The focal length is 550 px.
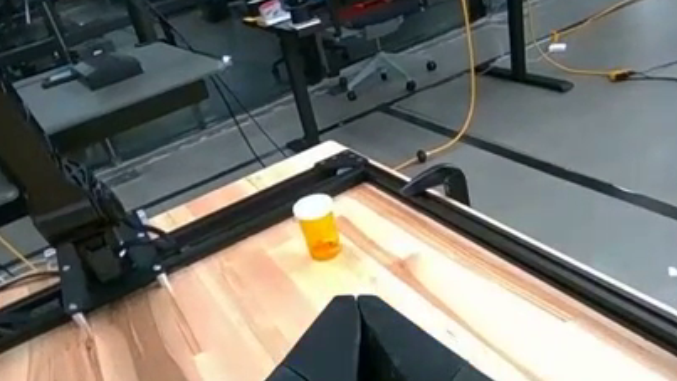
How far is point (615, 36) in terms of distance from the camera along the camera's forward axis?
3.88 meters

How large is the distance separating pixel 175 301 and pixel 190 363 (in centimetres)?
11.8

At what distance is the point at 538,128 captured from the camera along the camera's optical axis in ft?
9.47

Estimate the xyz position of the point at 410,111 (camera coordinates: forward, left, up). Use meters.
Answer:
(3.469, -0.448, 0.489)

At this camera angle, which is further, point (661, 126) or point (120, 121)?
point (661, 126)

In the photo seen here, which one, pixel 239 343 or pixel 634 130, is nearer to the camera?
pixel 239 343

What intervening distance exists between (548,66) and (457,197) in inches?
128.09

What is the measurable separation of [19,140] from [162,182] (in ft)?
9.05

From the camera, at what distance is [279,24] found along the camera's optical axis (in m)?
2.65

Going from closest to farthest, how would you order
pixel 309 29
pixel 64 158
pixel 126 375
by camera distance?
1. pixel 126 375
2. pixel 64 158
3. pixel 309 29

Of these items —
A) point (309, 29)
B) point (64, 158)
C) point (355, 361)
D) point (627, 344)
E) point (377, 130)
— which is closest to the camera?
point (355, 361)

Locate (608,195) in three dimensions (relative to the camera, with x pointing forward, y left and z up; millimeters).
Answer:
(2206, -1069, -23)

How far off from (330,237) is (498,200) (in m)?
1.84

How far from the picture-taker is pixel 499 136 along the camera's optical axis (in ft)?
9.46

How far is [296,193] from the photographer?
779 millimetres

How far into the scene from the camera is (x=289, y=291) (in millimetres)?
598

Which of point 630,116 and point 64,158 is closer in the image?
point 64,158

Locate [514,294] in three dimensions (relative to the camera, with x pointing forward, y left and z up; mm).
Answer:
(517, -166, -99)

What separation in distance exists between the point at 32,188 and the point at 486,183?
216.8cm

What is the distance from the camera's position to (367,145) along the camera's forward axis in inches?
124.68

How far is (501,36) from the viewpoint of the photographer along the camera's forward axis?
436.4cm

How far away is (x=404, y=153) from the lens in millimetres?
2967
